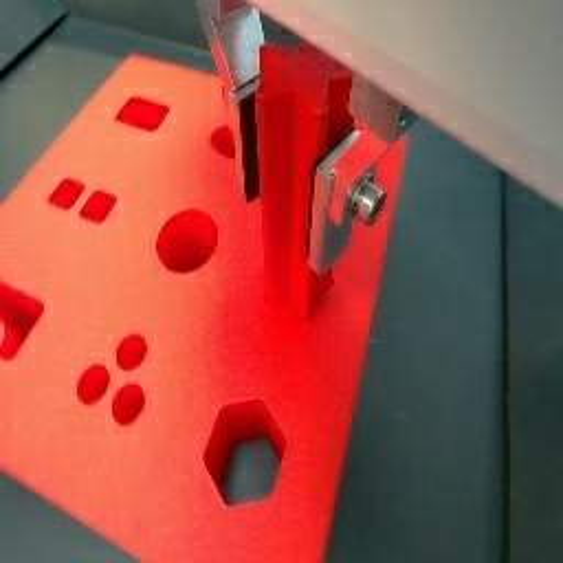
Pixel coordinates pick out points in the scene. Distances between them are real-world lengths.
Please give distance of pixel <366, 251> from pixel <425, 126>. -> around 17.9 cm
Compute the depth difference, pixel <425, 126> minus pixel <539, 421>. -> around 12.9 cm
Given pixel <306, 313> and pixel <300, 124>, return the one farther from the camera. -> pixel <306, 313>
Pixel <157, 482>: more than 8 cm from the lens or not? -> yep
